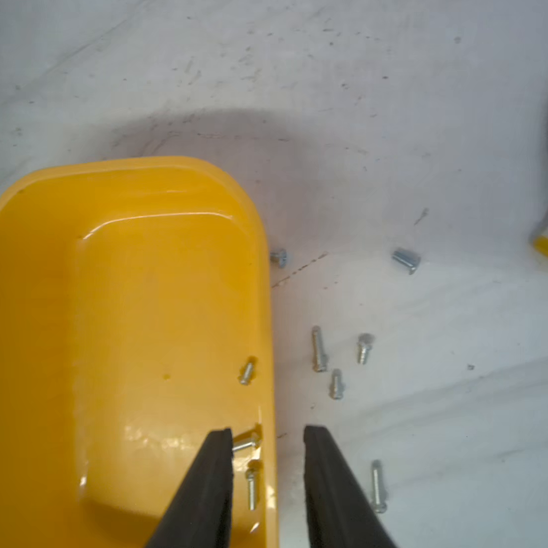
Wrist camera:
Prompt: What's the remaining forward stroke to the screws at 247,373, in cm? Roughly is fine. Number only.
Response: 10

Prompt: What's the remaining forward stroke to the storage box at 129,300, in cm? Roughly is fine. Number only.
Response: 14

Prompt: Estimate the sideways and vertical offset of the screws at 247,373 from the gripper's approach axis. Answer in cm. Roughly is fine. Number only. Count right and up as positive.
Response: -1, -8

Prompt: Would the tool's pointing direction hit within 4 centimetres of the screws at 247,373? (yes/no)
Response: No.

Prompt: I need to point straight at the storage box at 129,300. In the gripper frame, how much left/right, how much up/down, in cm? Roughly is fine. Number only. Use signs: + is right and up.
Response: -10, -5

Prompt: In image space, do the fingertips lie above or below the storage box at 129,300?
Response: Below.

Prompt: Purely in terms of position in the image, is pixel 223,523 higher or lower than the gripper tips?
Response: Lower.

